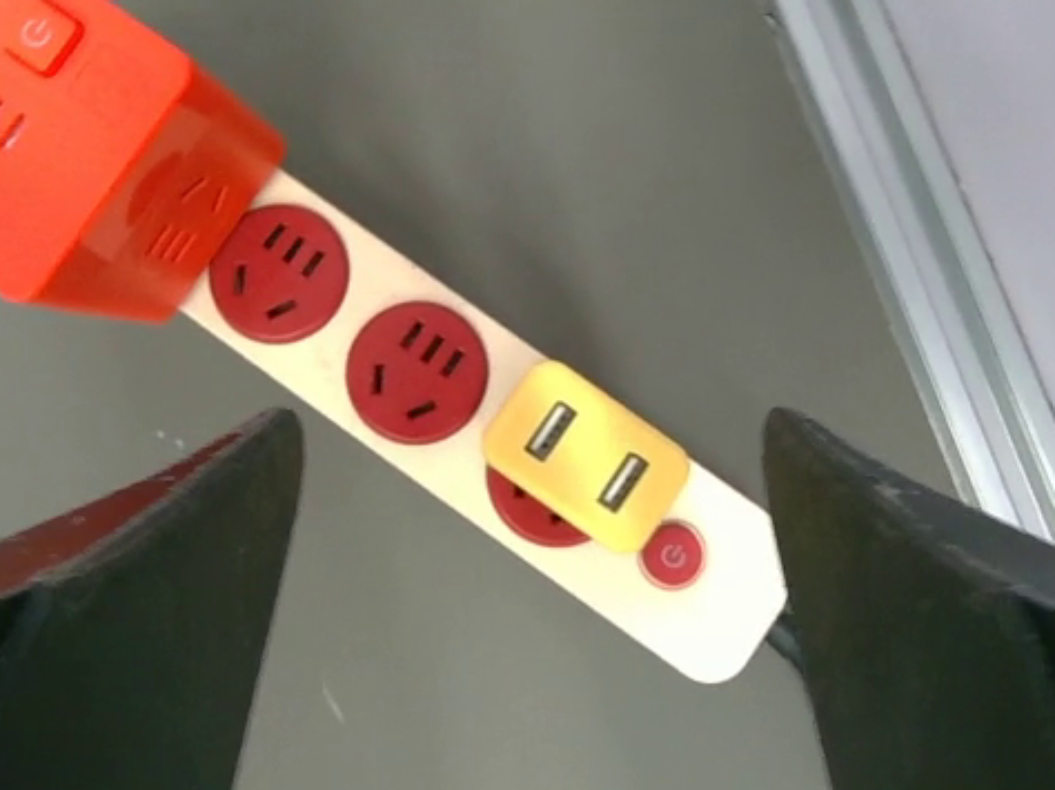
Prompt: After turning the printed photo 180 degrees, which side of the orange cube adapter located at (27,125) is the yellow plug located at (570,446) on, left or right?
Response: left

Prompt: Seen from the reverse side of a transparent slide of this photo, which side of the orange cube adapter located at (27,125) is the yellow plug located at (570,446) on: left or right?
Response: left

